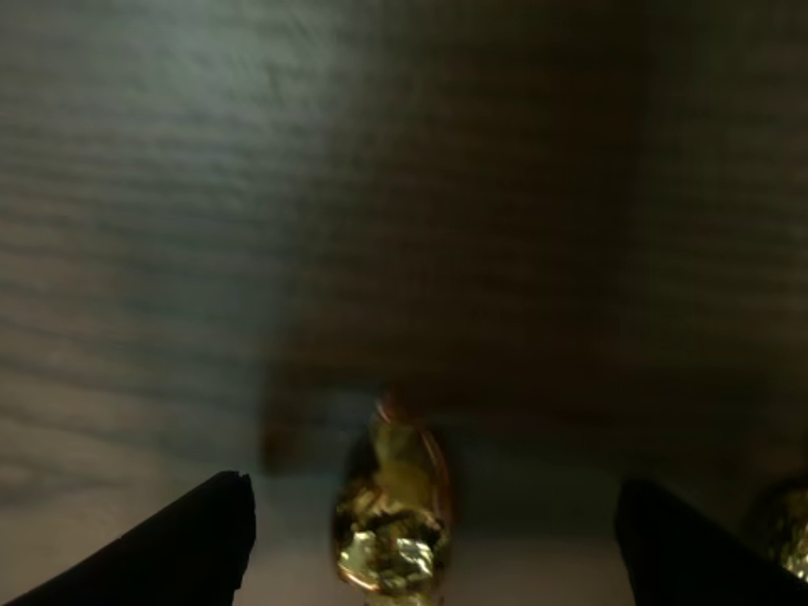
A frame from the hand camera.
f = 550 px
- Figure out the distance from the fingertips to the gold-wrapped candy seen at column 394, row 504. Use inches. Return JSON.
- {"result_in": 0.4}
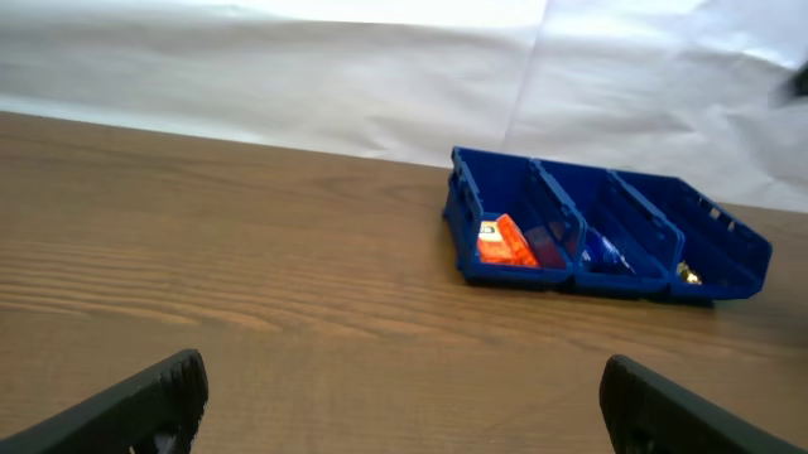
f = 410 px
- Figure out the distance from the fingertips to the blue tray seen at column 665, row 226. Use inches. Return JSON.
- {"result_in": 15.5}
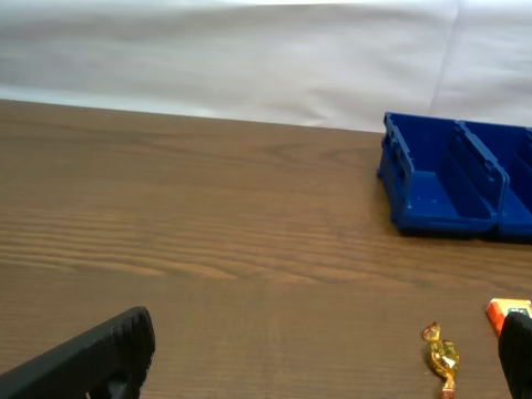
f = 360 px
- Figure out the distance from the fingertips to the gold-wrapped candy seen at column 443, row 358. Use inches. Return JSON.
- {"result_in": 8.1}
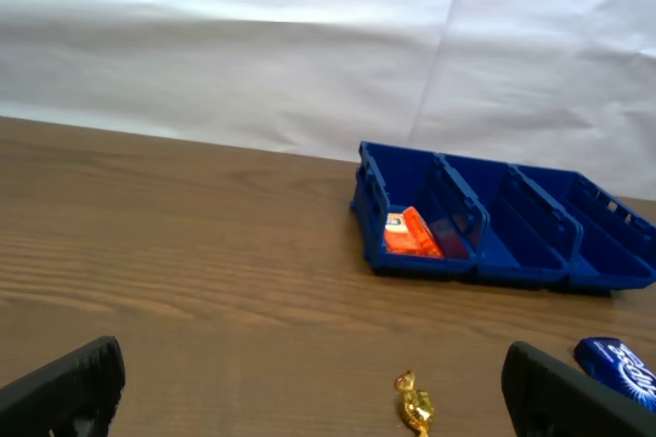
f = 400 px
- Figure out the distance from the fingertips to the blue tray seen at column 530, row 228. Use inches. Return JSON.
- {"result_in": 16.6}
